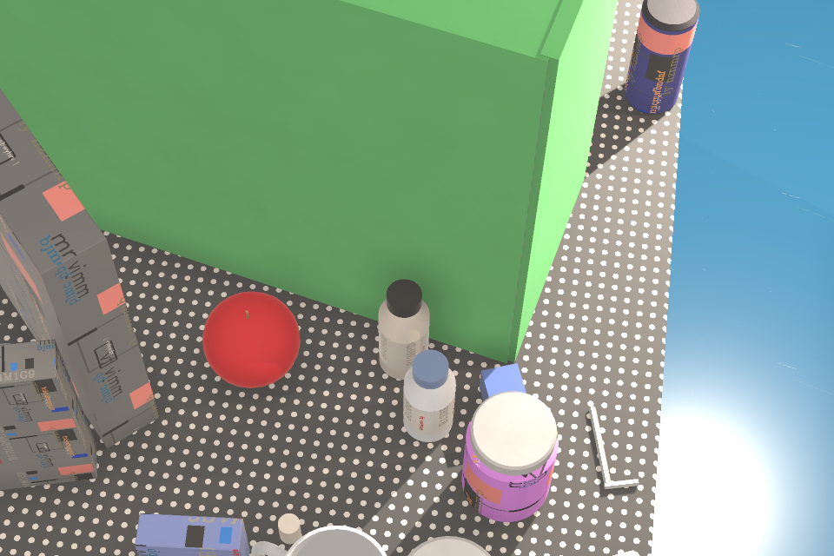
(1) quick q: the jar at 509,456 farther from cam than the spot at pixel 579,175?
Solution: nope
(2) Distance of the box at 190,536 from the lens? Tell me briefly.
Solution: About 120 cm.
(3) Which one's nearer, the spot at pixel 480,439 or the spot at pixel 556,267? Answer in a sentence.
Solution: The closer one is the spot at pixel 480,439.
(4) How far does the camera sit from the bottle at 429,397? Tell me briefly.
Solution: About 126 cm.
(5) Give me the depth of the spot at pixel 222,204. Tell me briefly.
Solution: Around 131 cm.
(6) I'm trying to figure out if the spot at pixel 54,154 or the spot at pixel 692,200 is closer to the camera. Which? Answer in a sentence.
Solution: The spot at pixel 54,154 is closer to the camera.
